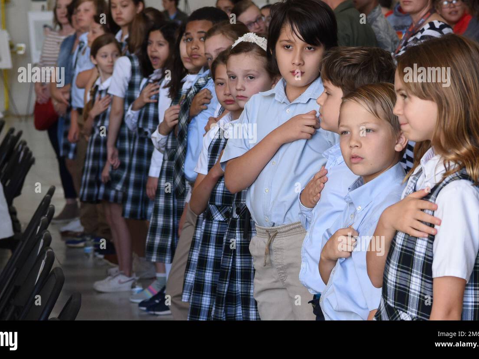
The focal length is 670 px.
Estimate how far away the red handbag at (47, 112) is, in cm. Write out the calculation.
Edge pixels: (47, 99), (47, 130)
True size ≈ 25.1 cm
Size in the image = 130 - 99 = 31 px
Depth = focal length × true size / size in the image = 670 × 25.1 / 31 = 542.5 cm
